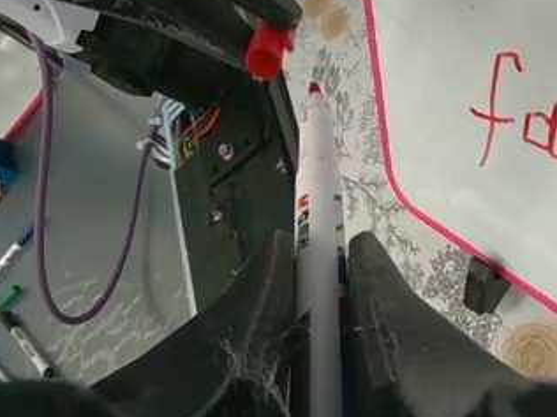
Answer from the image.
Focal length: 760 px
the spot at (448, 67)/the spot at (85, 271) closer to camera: spot at (448, 67)
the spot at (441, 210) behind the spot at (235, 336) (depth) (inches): 13.2
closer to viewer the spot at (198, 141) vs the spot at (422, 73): spot at (422, 73)
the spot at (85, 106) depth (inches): 34.7
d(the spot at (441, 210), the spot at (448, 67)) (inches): 3.7
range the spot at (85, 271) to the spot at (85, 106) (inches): 8.4
